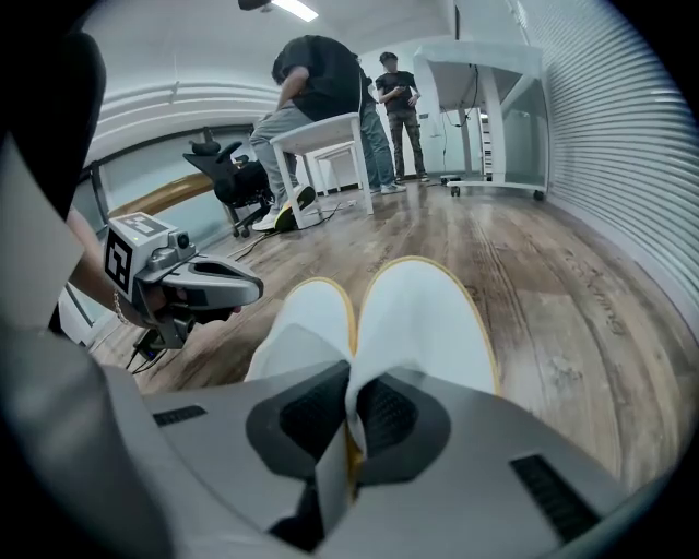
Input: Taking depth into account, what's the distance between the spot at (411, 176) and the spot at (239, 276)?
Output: 310.0 cm
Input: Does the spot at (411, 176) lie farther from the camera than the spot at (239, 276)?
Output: yes
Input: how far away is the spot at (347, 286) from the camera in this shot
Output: 27.0 cm
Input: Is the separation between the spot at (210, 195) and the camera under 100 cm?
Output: no
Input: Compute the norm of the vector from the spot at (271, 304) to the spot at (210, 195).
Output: 295.5 cm
